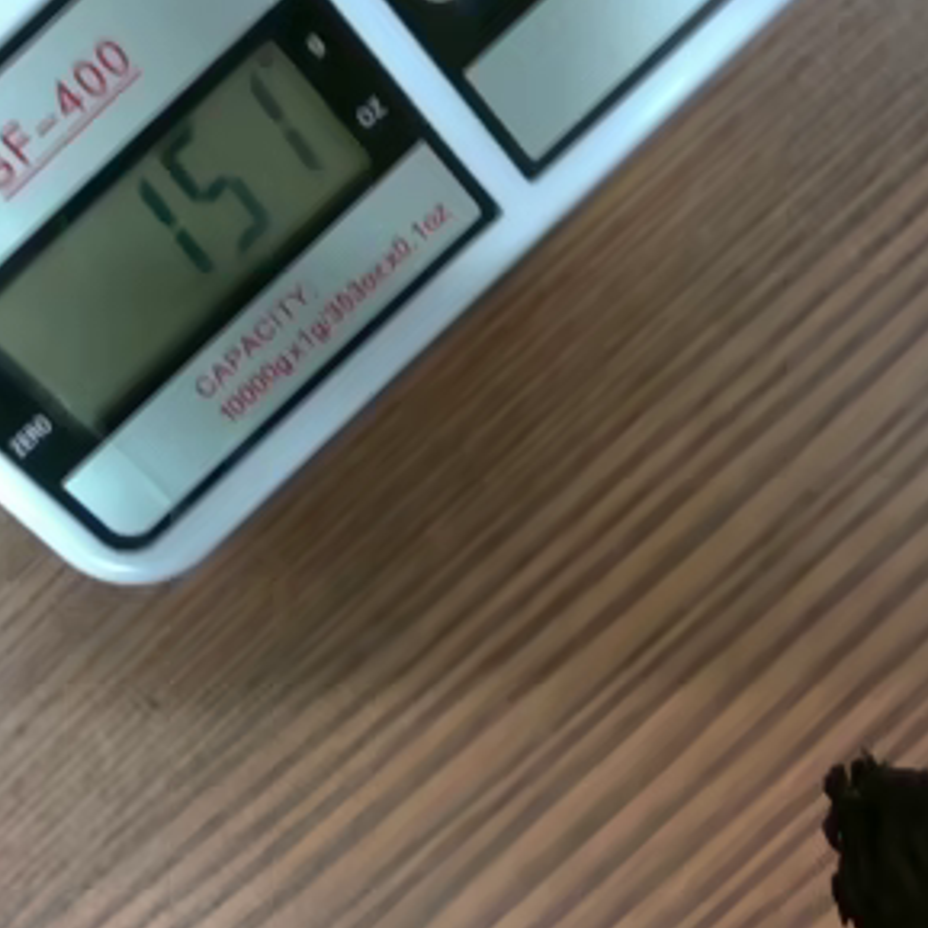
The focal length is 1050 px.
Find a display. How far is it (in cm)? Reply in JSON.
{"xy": [165, 252], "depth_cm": 13.0}
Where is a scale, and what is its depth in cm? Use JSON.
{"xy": [123, 130], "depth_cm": 12.5}
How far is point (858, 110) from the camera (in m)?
0.160
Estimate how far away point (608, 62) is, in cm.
13.6
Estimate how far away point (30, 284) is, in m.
0.127
